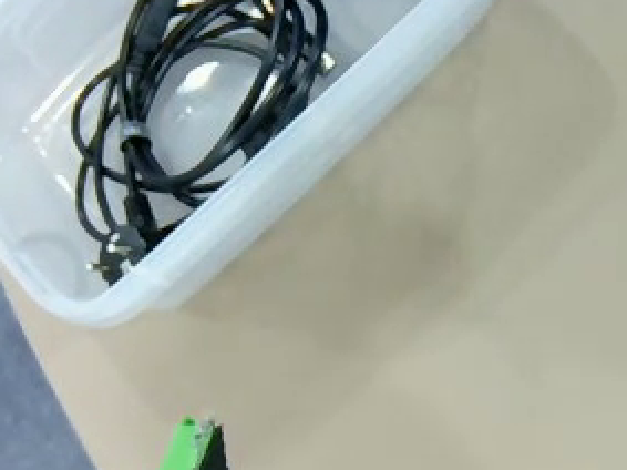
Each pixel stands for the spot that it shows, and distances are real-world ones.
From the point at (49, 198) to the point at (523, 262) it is 29.7 centimetres.
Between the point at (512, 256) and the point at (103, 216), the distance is 24.1 centimetres.
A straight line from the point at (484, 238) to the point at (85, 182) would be 24.8 centimetres long.
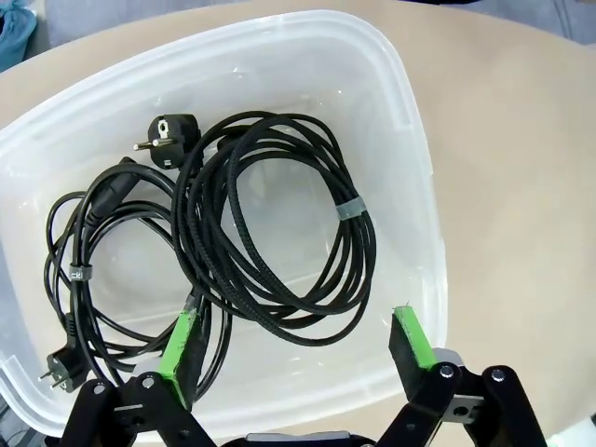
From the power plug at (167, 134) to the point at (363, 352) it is 25.1 centimetres.
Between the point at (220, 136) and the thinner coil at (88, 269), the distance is 13.6 centimetres.
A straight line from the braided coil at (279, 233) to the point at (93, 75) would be 17.5 centimetres long.
